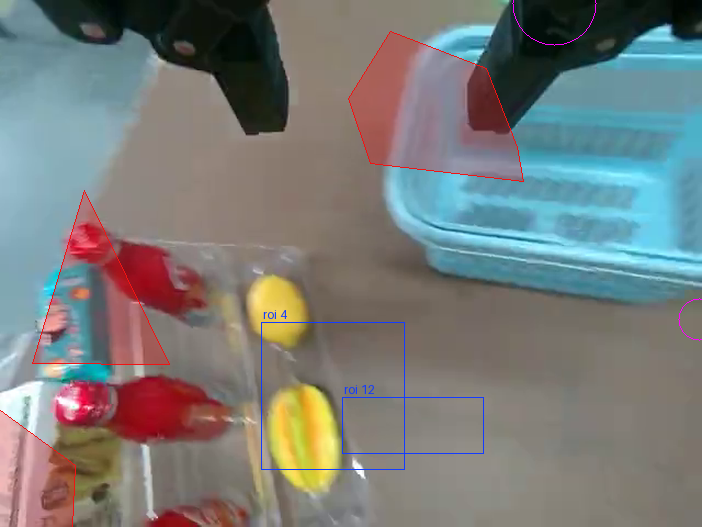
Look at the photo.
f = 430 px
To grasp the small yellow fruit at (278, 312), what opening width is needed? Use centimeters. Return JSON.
{"answer_cm": 7.9}
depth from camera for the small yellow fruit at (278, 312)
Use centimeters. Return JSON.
{"answer_cm": 47.5}
